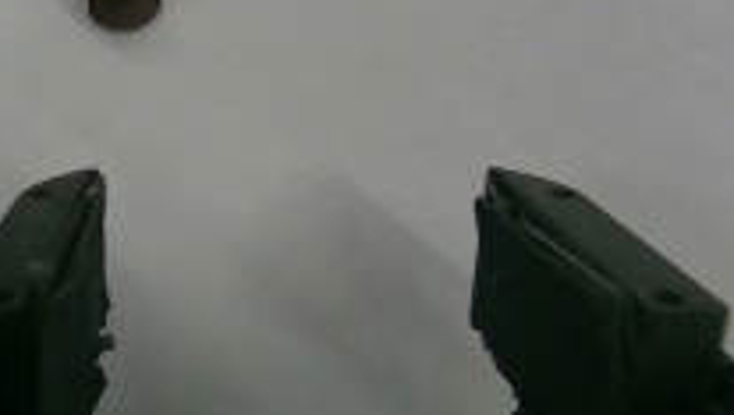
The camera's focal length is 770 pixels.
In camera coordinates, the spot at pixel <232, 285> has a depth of 5 in.
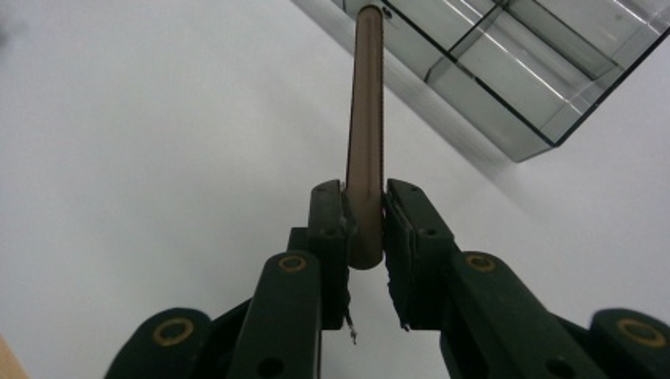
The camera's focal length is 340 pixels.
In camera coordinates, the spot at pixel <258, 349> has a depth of 2 in.
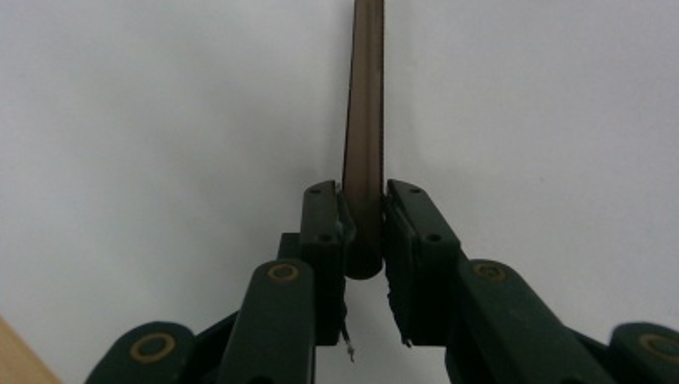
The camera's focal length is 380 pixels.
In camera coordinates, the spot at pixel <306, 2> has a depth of 5 in.
